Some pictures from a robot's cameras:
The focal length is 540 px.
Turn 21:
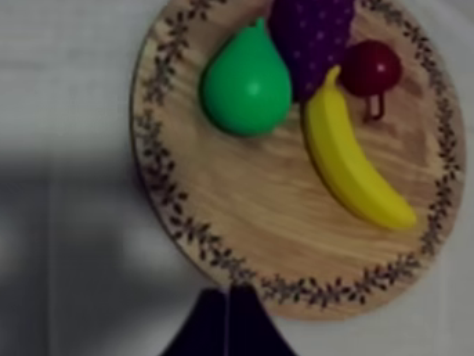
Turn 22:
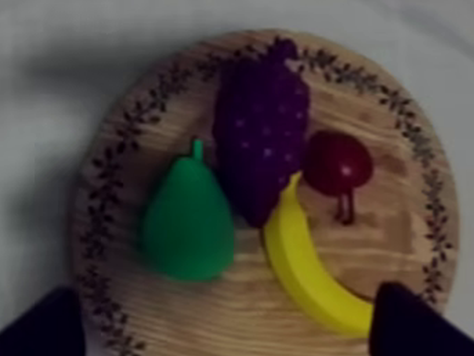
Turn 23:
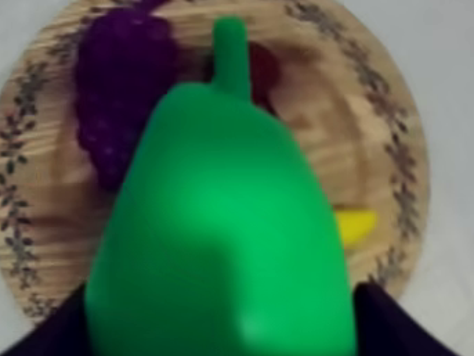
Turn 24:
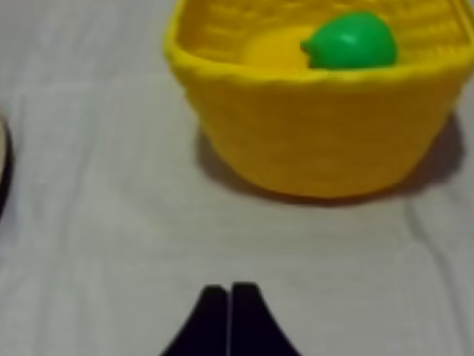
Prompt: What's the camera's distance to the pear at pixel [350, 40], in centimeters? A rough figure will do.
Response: 36cm.

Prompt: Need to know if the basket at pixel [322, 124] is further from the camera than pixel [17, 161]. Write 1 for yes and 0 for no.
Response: 0

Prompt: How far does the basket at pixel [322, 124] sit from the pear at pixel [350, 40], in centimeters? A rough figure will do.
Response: 12cm.

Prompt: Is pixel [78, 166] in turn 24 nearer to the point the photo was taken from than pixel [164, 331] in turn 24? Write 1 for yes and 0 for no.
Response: 0

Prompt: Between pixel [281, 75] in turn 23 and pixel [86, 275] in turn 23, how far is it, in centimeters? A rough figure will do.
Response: 19cm.

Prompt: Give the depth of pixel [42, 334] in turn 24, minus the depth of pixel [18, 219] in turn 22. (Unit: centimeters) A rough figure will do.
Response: -6cm.

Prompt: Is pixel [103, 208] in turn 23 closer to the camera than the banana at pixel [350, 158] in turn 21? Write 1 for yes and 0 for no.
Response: 1

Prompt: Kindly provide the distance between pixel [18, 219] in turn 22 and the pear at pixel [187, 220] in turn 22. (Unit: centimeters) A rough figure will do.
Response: 12cm.

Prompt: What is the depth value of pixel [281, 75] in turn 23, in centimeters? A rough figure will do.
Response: 36cm.

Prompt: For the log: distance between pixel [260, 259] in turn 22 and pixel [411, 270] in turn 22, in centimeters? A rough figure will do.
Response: 13cm.

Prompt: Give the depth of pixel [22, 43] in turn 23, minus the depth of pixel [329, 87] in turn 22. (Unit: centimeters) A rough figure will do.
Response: -6cm.

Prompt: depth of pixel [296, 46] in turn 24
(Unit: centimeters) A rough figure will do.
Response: 44cm.

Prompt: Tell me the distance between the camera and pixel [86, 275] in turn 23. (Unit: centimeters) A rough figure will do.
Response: 34cm.

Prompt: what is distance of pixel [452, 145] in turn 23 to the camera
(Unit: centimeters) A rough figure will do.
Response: 39cm.

